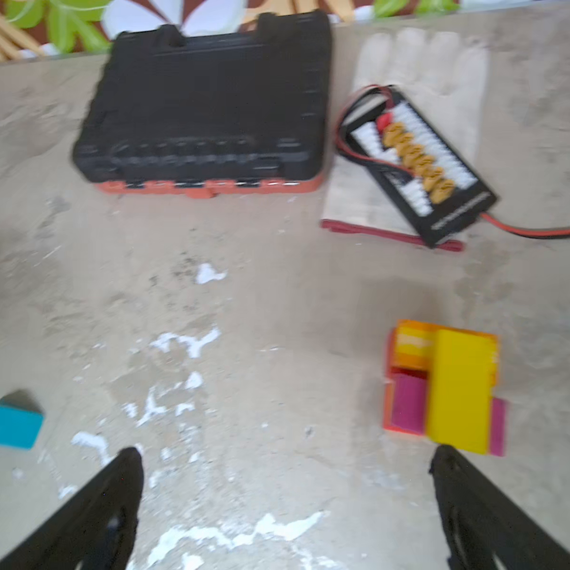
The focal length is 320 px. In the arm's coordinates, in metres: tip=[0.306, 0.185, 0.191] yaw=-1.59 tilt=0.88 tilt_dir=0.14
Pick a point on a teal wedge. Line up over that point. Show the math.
Teal wedge: pixel (11, 426)
Where the gripper would land: (323, 440)
Error right in the image: about -0.279 m
Error up in the image: about 0.011 m
Image right, in the arm's axes = (cos(yaw), sin(yaw)) = (cos(-1.59), sin(-1.59)) = (-0.019, -1.000)
Image up, in the arm's axes = (-sin(yaw), cos(yaw)) = (1.000, -0.019)
Move = error right * image right + error up * image up = -0.279 * (-0.019, -1.000) + 0.011 * (1.000, -0.019) = (0.016, 0.279) m
Goal = tip + move = (0.306, 0.185) + (0.016, 0.279) = (0.322, 0.464) m
Length of the move = sqrt(0.016^2 + 0.279^2) = 0.279 m
Lined up already (within 0.02 m)? 0.279 >= 0.02, so no
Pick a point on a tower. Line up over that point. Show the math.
Tower: pixel (407, 404)
Where the gripper would land: (323, 440)
Error right in the image: about 0.057 m
Error up in the image: about 0.020 m
Image right, in the arm's axes = (cos(yaw), sin(yaw)) = (cos(-1.59), sin(-1.59)) = (-0.019, -1.000)
Image up, in the arm's axes = (-sin(yaw), cos(yaw)) = (1.000, -0.019)
Move = error right * image right + error up * image up = 0.057 * (-0.019, -1.000) + 0.020 * (1.000, -0.019) = (0.019, -0.057) m
Goal = tip + move = (0.306, 0.185) + (0.019, -0.057) = (0.325, 0.128) m
Length of the move = sqrt(0.019^2 + (-0.057)^2) = 0.060 m
Lined up already (within 0.02 m)? 0.060 >= 0.02, so no
